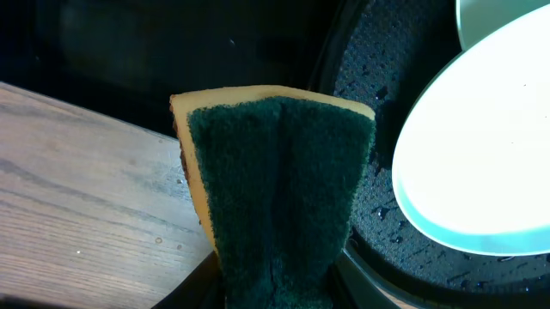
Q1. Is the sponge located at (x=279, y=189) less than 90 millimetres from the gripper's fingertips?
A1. yep

